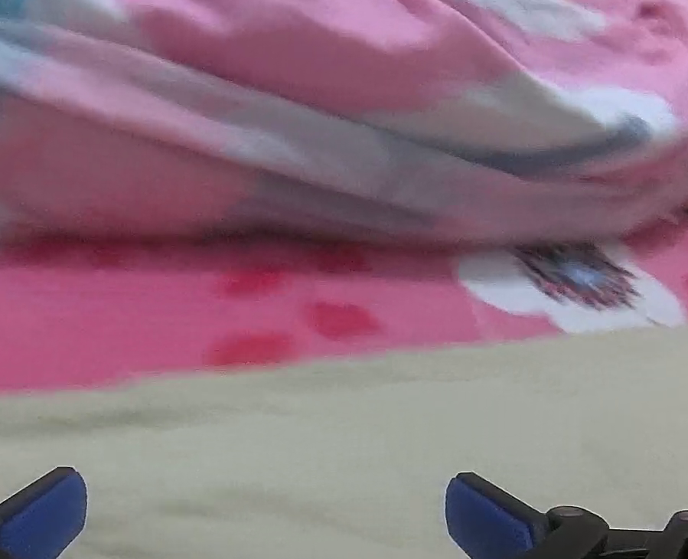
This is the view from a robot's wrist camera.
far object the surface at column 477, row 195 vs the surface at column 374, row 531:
The surface at column 477, row 195.
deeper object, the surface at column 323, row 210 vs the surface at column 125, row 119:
The surface at column 323, row 210.
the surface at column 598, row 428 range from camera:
0.300 meters.
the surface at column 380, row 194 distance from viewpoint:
0.413 meters.
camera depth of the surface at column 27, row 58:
0.322 meters.
